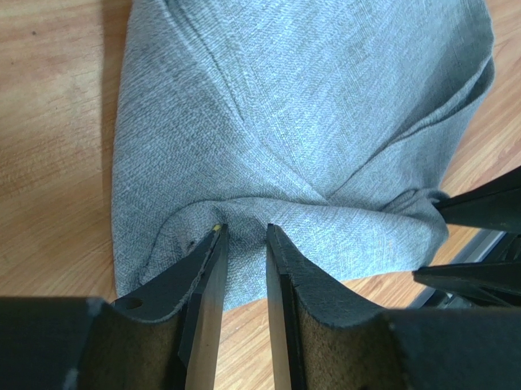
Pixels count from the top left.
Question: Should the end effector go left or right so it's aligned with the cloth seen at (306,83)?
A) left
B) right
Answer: B

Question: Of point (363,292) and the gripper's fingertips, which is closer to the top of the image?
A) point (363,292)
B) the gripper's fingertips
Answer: B

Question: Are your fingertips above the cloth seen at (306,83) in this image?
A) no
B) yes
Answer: A

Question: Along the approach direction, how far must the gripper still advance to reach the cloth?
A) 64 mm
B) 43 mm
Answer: A

